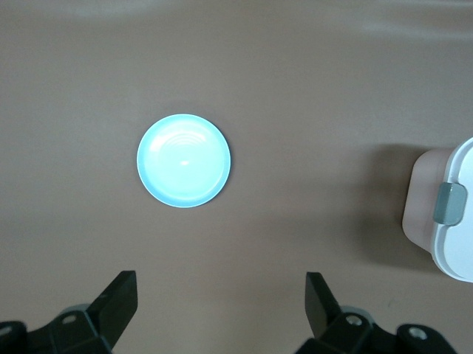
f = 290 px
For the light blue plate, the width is 0.185 metres.
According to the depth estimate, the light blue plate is 0.579 metres from the camera.
